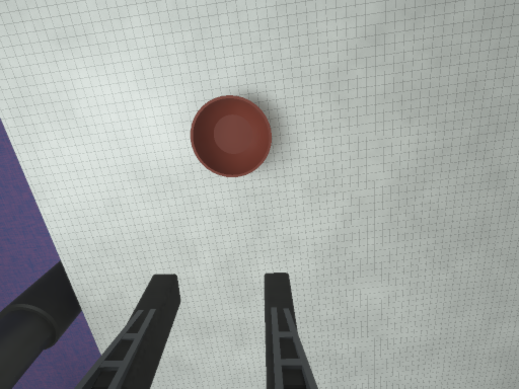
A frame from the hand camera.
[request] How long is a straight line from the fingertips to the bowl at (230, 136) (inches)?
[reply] 10.2
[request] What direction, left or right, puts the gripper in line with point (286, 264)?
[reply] right
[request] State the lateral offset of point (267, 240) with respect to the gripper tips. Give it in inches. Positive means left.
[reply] -1.0
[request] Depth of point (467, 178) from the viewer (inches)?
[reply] 14.6
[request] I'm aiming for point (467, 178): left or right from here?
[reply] right
